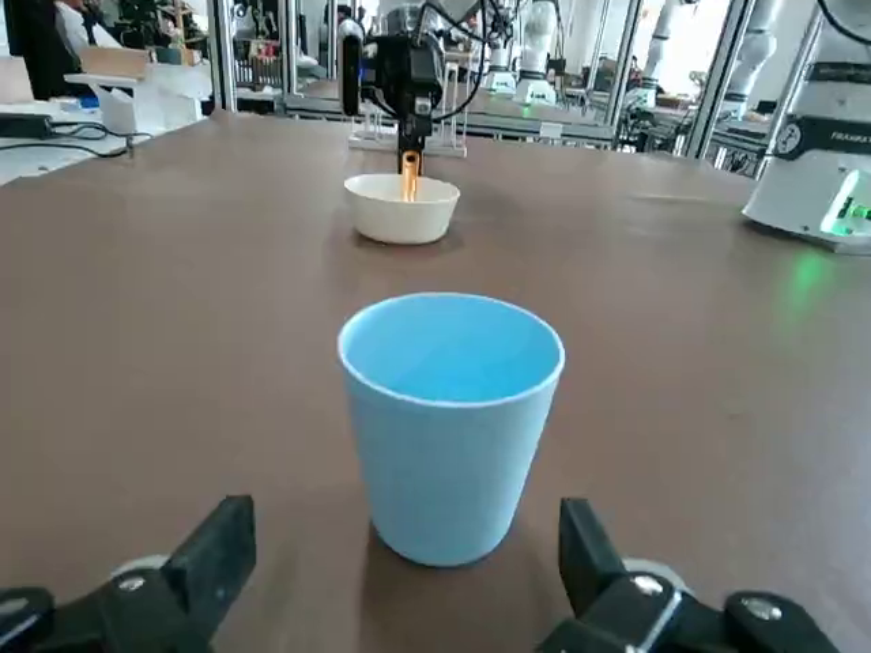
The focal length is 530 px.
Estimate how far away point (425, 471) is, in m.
0.166
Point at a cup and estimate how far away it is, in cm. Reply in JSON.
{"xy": [452, 444], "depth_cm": 15.6}
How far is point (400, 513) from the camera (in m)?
0.185
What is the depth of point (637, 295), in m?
0.464
